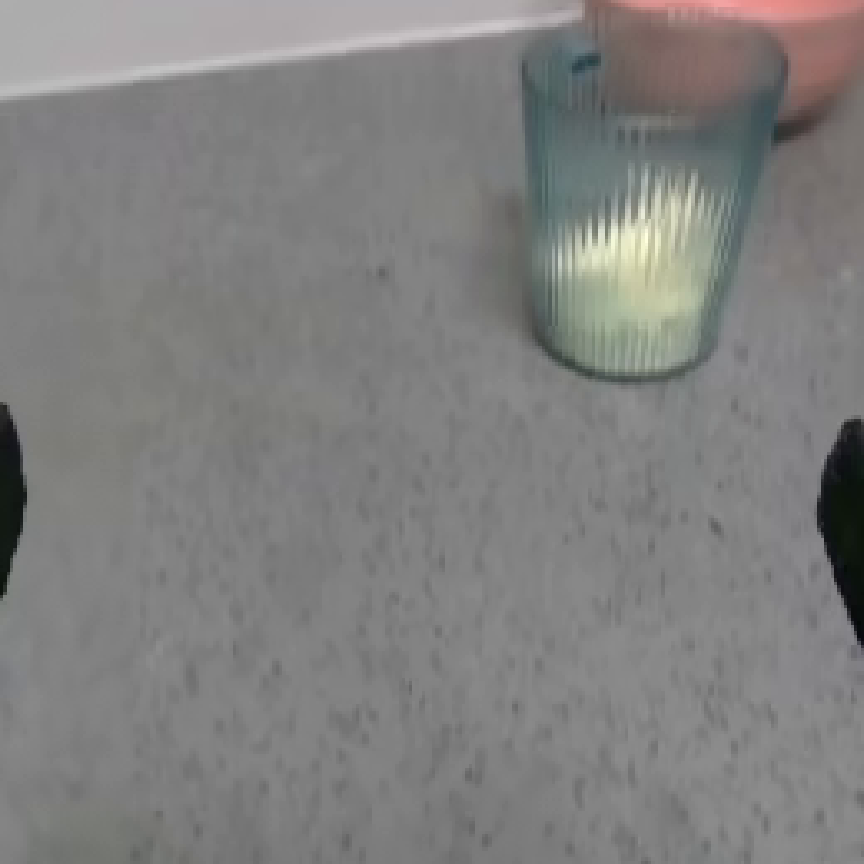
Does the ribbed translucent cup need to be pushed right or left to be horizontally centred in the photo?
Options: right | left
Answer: left
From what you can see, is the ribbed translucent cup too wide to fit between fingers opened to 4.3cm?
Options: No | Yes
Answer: Yes
